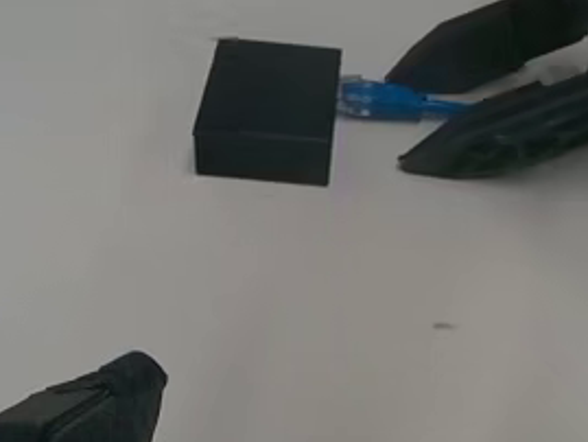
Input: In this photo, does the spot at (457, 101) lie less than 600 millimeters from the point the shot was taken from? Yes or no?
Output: Yes.
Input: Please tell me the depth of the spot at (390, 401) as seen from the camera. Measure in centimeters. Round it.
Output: 21 centimeters.
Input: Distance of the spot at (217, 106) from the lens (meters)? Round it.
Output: 0.28 meters.
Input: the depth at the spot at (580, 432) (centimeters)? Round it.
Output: 21 centimeters.
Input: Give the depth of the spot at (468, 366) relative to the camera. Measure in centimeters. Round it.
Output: 22 centimeters.
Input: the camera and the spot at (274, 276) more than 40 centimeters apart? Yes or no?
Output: No.
